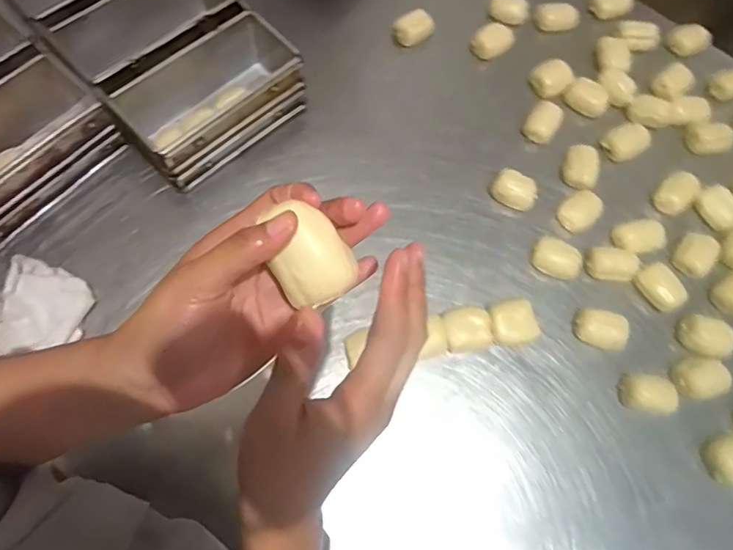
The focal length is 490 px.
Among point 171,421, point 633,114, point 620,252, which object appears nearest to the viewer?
point 171,421

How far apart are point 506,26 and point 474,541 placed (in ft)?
2.255

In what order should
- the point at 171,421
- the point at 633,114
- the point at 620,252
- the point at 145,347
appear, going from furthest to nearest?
the point at 633,114 > the point at 620,252 > the point at 171,421 > the point at 145,347

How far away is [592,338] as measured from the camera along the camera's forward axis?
584 mm

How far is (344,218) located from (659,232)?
1.752ft

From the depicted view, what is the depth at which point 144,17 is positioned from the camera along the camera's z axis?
63.2 cm

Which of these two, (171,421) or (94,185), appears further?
(94,185)

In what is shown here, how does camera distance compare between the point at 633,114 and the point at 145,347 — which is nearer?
the point at 145,347

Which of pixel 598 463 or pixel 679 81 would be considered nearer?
pixel 598 463

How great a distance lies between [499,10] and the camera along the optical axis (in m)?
0.719

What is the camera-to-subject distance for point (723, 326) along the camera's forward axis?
577mm

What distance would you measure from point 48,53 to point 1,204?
187 mm

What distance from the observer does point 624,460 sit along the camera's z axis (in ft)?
1.845

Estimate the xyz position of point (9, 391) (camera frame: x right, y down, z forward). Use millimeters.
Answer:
(-182, 59, 253)

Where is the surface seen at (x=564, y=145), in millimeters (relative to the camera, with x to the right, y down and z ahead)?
(282, -185, 701)

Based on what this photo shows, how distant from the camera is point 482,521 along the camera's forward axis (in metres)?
0.557

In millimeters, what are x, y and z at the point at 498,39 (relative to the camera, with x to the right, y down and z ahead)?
(193, -346, 717)

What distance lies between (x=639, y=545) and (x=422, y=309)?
0.449 metres

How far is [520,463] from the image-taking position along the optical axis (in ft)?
1.866

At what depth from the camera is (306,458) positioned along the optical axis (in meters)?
0.248

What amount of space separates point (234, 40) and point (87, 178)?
9.89 inches

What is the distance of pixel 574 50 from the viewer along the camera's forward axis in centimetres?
76.4

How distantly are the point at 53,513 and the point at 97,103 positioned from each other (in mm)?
455
